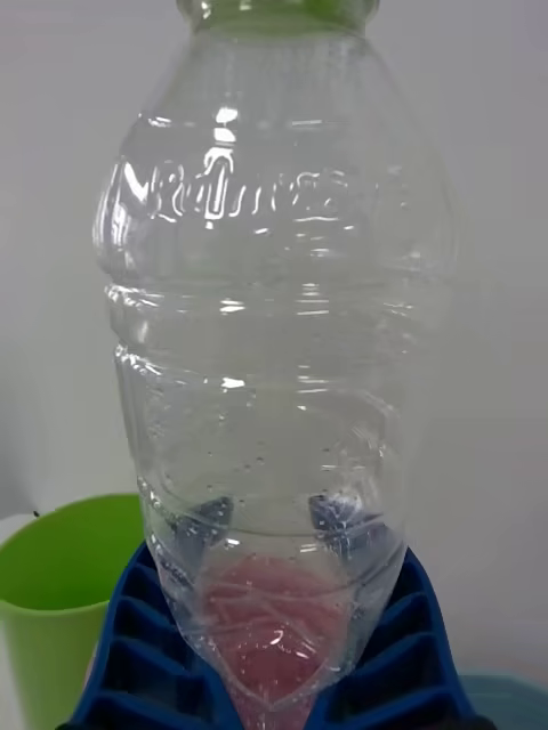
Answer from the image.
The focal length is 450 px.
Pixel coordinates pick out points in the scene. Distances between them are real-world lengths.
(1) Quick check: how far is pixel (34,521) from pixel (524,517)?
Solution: 53.0 cm
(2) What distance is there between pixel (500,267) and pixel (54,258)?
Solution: 57.5 cm
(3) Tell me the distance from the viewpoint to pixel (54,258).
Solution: 63.7 cm
